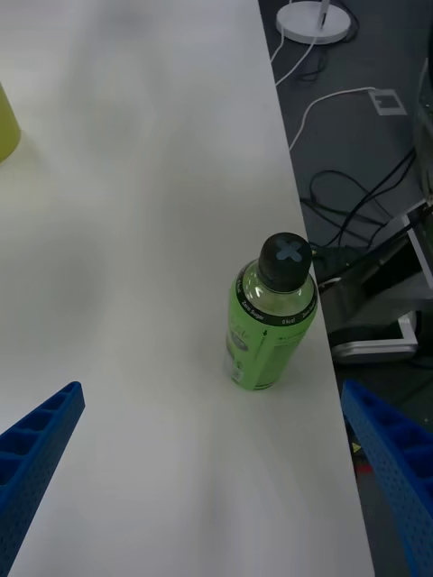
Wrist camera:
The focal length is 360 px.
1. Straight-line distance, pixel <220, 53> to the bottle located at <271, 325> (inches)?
Straight line: 27.0 inches.
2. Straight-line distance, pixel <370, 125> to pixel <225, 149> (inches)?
Straight line: 59.3 inches.
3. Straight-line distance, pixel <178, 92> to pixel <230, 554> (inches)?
Straight line: 26.8 inches.
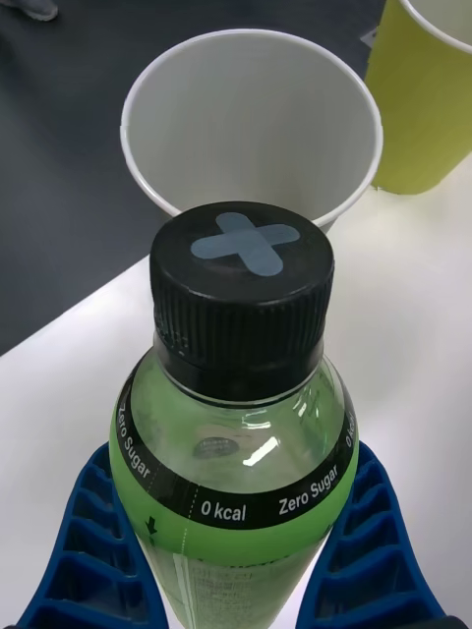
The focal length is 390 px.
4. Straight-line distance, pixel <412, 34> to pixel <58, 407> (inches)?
Straight line: 21.2 inches.
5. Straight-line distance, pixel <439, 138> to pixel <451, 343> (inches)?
Straight line: 9.9 inches.
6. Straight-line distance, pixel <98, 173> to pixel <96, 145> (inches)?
Straight line: 5.0 inches.
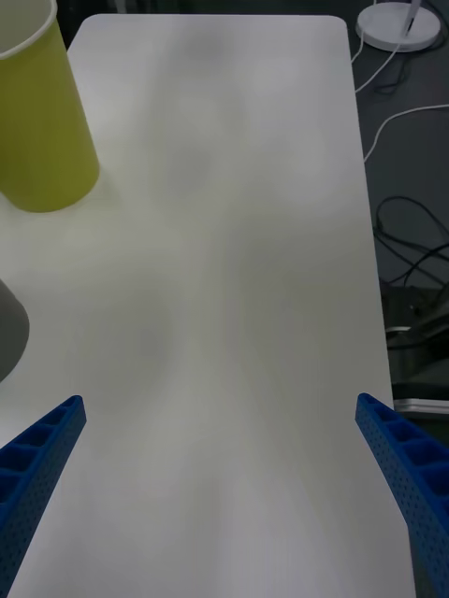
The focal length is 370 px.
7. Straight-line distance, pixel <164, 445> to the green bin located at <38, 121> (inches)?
Straight line: 16.3 inches.
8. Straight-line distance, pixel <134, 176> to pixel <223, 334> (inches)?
Straight line: 12.6 inches.
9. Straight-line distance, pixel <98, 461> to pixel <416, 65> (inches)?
Straight line: 95.1 inches.
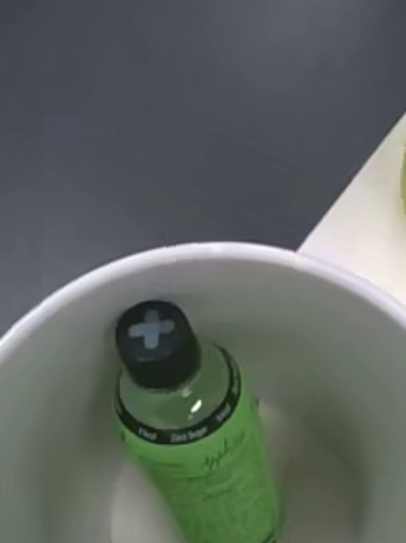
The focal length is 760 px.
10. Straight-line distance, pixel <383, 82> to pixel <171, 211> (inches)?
Straight line: 18.2 inches.
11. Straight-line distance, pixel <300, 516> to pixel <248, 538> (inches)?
Straight line: 2.7 inches.
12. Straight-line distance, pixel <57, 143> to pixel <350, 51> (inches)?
Straight line: 22.3 inches.
